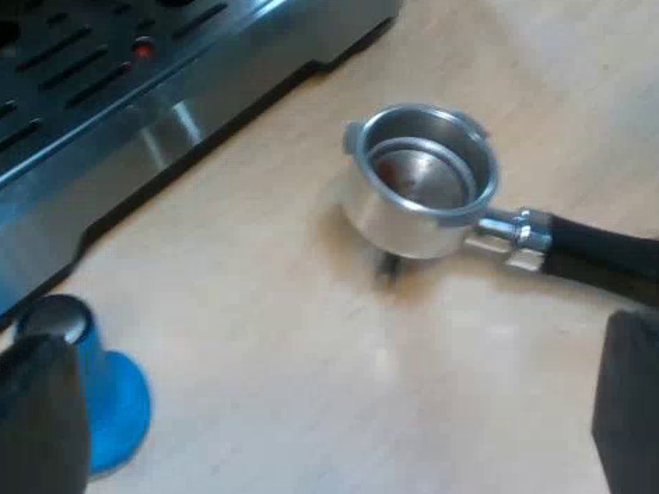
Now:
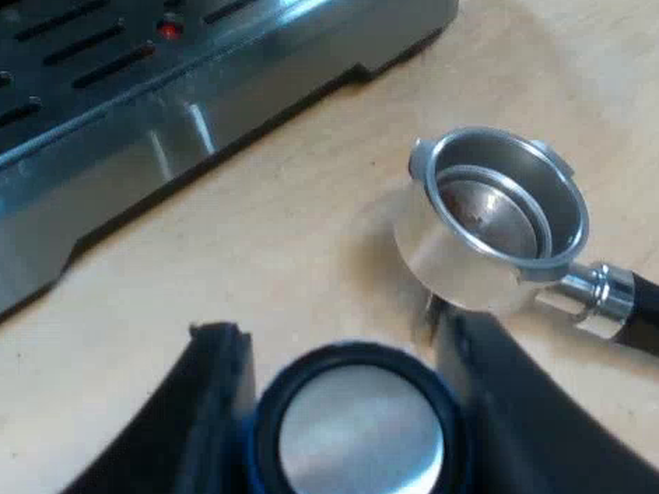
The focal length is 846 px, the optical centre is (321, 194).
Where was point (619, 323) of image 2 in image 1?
[540, 257]
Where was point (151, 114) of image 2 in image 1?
[132, 122]
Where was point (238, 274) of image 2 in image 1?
[223, 248]
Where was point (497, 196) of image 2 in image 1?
[429, 160]
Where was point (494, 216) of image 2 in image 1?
[427, 177]
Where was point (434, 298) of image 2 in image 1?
[383, 251]
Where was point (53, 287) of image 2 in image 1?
[70, 272]
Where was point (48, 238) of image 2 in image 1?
[59, 231]
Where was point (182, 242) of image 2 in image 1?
[174, 226]
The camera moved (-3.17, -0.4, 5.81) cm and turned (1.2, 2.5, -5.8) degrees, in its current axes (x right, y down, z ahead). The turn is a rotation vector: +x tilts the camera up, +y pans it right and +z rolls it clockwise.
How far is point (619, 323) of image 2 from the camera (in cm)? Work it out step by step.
Match in image 1: (540, 257)
Lens distortion: small
With the camera's turn undone = (540, 257) rotated by (-1.2, -2.5, 5.8) degrees = (493, 294)
Shift in x = 493 − 619 = -126 px
Pixels from centre = 493 − 321 = 172 px
Depth = (focal length × move right − pixels from centre × move ahead) ÷ shift = (846 × (-3.17) − 172 × 5.81) ÷ (-126) = (-2681.82 − 999.32) ÷ (-126) = -3681.14 ÷ (-126) = 29.2 cm
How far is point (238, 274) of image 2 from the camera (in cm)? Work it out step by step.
Match in image 1: (223, 248)
Lens distortion: small
With the camera's turn undone = (223, 248) rotated by (-1.2, -2.5, 5.8) degrees = (179, 254)
Shift in x = 179 − 238 = -59 px
Pixels from centre = 179 − 321 = -142 px
Depth = (focal length × move right − pixels from centre × move ahead) ÷ shift = (846 × (-3.17) − (-142) × 5.81) ÷ (-59) = (-2681.82 − (-825.02)) ÷ (-59) = -1856.8 ÷ (-59) = 31.5 cm
